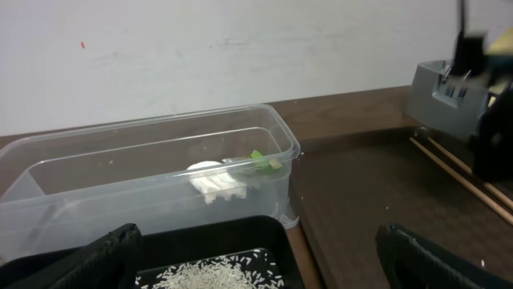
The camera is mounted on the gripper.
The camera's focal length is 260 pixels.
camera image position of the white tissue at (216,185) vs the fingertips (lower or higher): Higher
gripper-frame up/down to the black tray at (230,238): Down 0.13 metres
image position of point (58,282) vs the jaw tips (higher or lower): Lower
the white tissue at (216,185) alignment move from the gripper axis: Left 0.04 metres; down 0.08 metres
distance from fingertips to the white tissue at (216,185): 0.17 metres
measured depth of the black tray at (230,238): 0.27 metres
